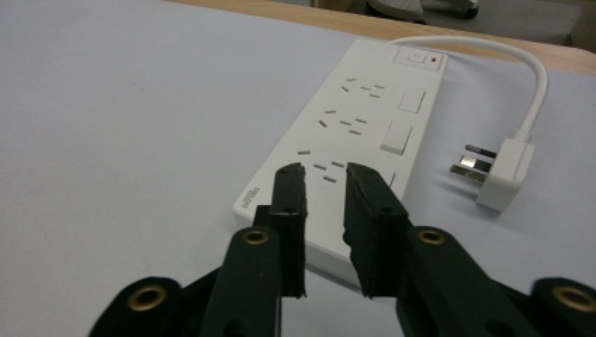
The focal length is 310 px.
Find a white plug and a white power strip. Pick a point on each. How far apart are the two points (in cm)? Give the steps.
White plug: pixel (502, 181), depth ≈ 16.7 cm
White power strip: pixel (360, 122), depth ≈ 21.1 cm
Offset across the image ≈ 7.9 cm
Depth offset = 21.1 − 16.7 = 4.4 cm
Straight-line distance = √(offset across the image² + depth offset²) = √(7.9² + 4.4²) = 9.0 cm
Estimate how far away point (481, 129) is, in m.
0.24
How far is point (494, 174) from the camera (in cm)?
16.9
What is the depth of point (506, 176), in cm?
16.6
